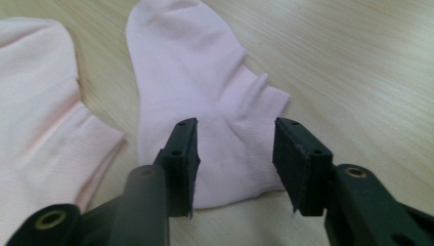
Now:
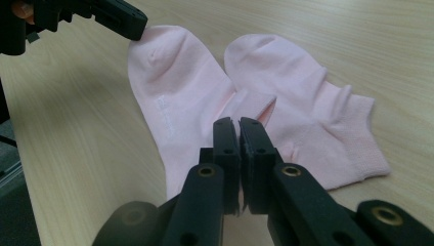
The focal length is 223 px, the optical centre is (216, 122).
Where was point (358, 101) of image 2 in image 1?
[273, 95]
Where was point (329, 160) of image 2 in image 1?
[224, 166]
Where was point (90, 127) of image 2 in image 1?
out of view
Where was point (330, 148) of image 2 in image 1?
[228, 150]
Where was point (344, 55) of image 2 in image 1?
[269, 39]
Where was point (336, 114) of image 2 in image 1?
[244, 107]
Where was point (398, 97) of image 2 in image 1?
[315, 96]
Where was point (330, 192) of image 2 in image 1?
[215, 210]
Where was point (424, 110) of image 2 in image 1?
[336, 114]
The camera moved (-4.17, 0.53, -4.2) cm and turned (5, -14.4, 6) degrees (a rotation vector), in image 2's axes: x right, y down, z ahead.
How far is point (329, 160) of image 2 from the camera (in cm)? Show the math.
In image 1: (224, 166)
Lens distortion: small
Corrected for the turn = (224, 166) rotated by (-5, 14.4, -6) degrees = (289, 185)
Shift in x = 289 − 329 = -40 px
Pixels from centre = 289 − 216 = 73 px
Depth = (focal length × move right − pixels from centre × move ahead) ÷ shift = (223 × (-4.17) − 73 × (-4.2)) ÷ (-40) = (-929.91 − (-306.6)) ÷ (-40) = -623.31 ÷ (-40) = 15.6 cm
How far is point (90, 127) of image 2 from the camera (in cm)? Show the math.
In image 1: out of view, so can't triangulate
Depth ≈ 23.1 cm
